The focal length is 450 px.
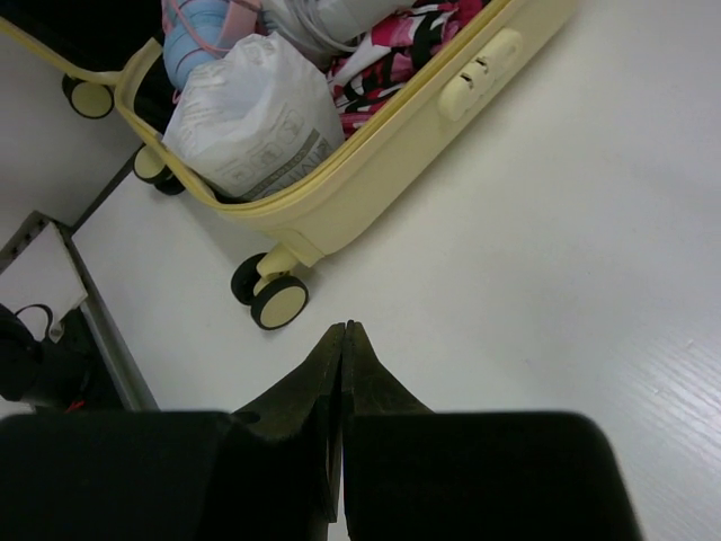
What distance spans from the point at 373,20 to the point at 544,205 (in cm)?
21.9

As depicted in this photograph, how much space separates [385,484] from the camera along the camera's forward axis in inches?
1.19

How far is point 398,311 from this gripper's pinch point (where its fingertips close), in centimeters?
22.1

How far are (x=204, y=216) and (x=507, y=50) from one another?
0.37m

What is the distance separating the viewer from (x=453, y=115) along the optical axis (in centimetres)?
32.2

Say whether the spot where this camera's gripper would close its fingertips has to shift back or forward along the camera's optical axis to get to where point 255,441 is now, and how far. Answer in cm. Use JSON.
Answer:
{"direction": "back", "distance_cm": 10.9}

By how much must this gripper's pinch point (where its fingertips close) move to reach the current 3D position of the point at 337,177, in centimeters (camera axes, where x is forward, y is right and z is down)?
(15.2, -1.2, -8.4)

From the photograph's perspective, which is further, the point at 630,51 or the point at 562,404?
the point at 630,51

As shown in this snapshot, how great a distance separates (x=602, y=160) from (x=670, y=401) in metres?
0.18

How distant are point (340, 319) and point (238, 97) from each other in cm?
19.8

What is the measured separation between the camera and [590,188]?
34.1 cm

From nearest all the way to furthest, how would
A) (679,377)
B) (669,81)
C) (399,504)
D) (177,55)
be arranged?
(399,504) → (679,377) → (669,81) → (177,55)

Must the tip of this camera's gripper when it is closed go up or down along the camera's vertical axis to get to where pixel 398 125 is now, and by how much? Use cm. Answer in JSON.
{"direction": "up", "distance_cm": 12.1}

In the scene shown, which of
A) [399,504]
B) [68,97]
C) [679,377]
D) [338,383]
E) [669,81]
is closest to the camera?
[399,504]

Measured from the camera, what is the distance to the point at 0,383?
409mm

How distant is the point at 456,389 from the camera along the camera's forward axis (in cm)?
32.2

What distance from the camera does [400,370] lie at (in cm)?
34.6

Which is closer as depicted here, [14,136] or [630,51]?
[630,51]

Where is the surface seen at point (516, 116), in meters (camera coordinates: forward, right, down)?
(0.393, 0.137, -0.140)

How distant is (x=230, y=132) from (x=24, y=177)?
1.590ft

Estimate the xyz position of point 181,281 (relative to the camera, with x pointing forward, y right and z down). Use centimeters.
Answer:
(49.5, -20.2, 0.8)

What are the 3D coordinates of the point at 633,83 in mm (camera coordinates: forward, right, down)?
(361, 222, -156)

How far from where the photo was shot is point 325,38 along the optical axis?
1.300 ft

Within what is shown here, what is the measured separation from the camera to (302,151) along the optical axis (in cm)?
33.7

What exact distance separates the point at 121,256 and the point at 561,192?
0.51 meters

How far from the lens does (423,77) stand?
0.30 meters

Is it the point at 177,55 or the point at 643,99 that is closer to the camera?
the point at 643,99
